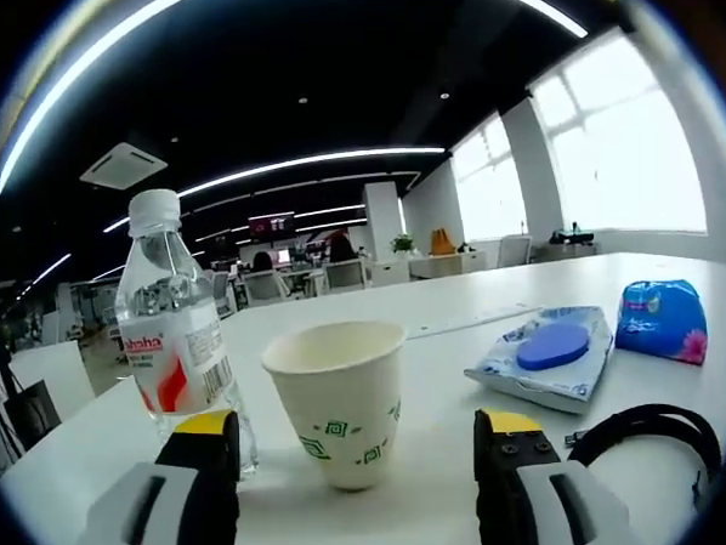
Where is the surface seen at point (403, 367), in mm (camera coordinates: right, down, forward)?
(45, 103, 268)

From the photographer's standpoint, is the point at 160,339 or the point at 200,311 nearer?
the point at 160,339

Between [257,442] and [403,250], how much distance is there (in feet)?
12.675

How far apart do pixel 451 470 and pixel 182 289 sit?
0.172 m

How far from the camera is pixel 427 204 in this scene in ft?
18.933

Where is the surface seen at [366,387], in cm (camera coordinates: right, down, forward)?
(0.1, 4.6, 9.6)

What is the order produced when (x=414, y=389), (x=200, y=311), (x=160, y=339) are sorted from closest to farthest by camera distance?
(x=160, y=339), (x=200, y=311), (x=414, y=389)

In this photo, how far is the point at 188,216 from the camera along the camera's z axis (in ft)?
15.416

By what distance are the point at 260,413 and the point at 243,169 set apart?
178.53 inches

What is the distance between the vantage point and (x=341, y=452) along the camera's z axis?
0.098 metres

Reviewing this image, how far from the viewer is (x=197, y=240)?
4755mm

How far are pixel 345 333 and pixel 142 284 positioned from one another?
117 mm

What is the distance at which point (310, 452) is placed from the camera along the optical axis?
105 millimetres

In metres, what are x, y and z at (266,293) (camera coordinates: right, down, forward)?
(-1.023, 0.207, 2.610)

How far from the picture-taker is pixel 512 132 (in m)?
2.771

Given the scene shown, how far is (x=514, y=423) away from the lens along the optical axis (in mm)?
79

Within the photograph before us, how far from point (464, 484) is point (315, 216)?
18.672 feet

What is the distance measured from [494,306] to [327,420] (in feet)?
1.441

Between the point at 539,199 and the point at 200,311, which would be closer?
the point at 200,311

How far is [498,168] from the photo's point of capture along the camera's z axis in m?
3.327

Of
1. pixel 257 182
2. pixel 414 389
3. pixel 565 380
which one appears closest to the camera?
pixel 565 380

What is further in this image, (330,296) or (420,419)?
(330,296)

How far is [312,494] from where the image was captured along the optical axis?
10.3cm
